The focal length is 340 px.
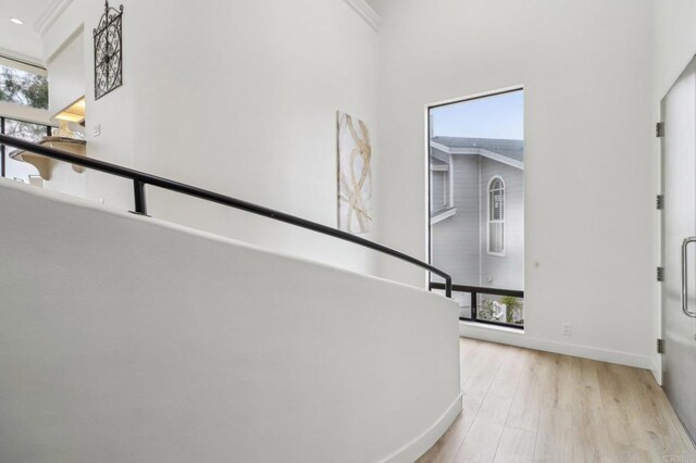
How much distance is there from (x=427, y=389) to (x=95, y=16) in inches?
157

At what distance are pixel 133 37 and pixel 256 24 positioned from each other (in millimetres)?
972

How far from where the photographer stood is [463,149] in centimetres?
430

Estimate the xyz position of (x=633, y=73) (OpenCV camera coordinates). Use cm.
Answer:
(270, -150, 320)

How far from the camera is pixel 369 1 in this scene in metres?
4.79

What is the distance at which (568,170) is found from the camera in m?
3.50

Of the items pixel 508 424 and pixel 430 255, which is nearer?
pixel 508 424

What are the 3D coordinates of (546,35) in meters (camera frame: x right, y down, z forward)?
(2.11, -2.09, 3.60)

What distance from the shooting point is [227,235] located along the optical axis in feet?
8.81

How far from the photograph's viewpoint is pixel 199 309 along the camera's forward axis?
1.03 m

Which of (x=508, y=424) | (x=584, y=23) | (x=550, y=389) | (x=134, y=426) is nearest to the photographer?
(x=134, y=426)

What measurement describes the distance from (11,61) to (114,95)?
4.23m

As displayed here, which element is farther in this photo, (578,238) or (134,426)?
(578,238)

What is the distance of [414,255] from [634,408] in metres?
2.50

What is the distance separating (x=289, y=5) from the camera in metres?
3.29

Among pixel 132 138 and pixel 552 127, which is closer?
pixel 132 138

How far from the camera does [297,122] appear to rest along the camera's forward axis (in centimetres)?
337

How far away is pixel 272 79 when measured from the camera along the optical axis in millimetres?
3102

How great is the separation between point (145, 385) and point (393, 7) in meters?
5.18

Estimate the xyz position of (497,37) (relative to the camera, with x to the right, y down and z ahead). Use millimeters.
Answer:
(1706, -2214, 3857)

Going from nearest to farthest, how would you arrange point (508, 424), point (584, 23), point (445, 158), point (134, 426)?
point (134, 426), point (508, 424), point (584, 23), point (445, 158)

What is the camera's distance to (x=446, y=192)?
4.42m

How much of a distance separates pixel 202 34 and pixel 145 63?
468 millimetres
